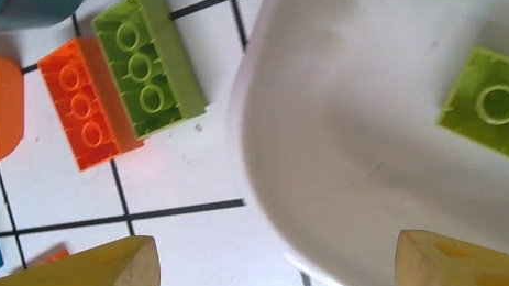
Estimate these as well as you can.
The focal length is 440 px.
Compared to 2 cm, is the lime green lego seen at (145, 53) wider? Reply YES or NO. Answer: YES
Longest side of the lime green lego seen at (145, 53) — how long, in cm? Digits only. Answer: 6.2
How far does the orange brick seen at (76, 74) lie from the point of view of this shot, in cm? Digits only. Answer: 22.2
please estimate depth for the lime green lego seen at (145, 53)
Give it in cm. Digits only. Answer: 20.6
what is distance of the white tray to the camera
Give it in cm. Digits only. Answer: 18.7
